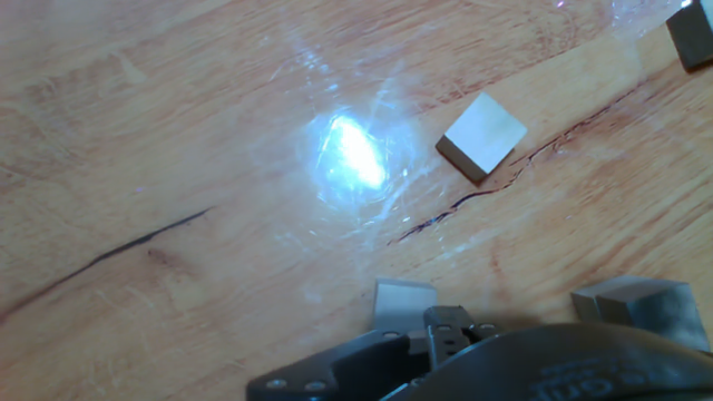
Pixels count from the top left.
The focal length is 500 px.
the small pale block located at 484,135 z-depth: 249 millimetres.
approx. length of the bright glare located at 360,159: 45 millimetres.
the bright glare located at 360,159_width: 19 millimetres.
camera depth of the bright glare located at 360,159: 279 millimetres.
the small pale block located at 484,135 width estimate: 39 millimetres.
